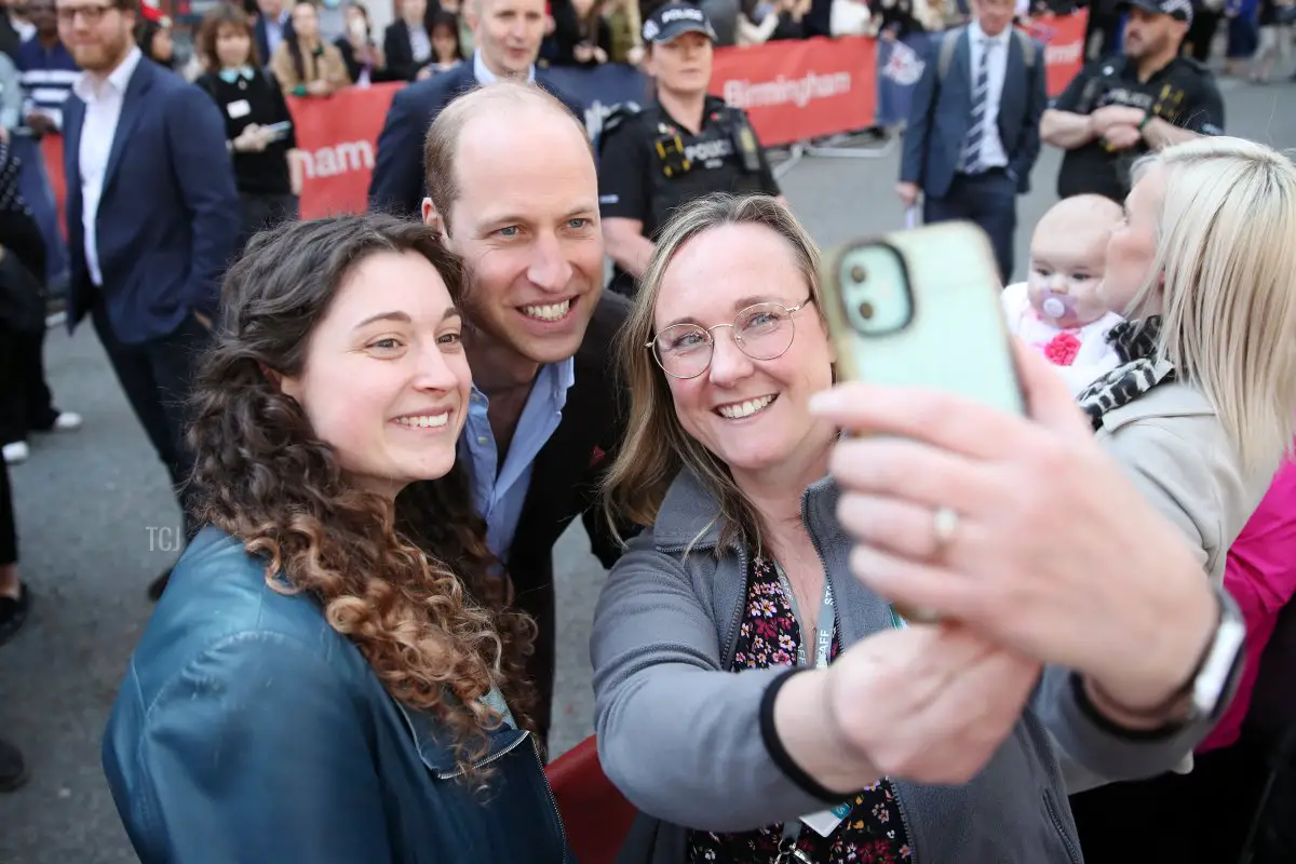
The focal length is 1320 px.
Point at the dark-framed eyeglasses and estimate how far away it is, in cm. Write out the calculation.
Position in the image: (746, 337)
Edge pixels: (653, 356), (812, 300)
Size in the image = sqrt((812 - 653)^2 + (356 - 300)^2) = 169 px
True size: about 12.0 cm
Distance from the camera = focal length * true size / size in the image = 1320 * 12.0 / 169 = 93.7 cm
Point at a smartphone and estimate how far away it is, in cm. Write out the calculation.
Position in the image: (921, 319)
Edge pixels: (887, 238), (933, 618)
Size in the image = sqrt((933 - 887)^2 + (618 - 238)^2) = 383 px
True size: about 16.3 cm
Distance from the camera = focal length * true size / size in the image = 1320 * 16.3 / 383 = 56.2 cm
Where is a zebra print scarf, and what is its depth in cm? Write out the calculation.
Position in the image: (1128, 370)
Edge pixels: (1094, 430), (1160, 318)
Size in the image = sqrt((1160 - 1094)^2 + (430 - 318)^2) = 130 px
True size: about 10.9 cm
Distance from the camera = focal length * true size / size in the image = 1320 * 10.9 / 130 = 110.7 cm
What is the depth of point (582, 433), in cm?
123.0
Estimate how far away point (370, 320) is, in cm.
90.6
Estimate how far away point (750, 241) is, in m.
0.96
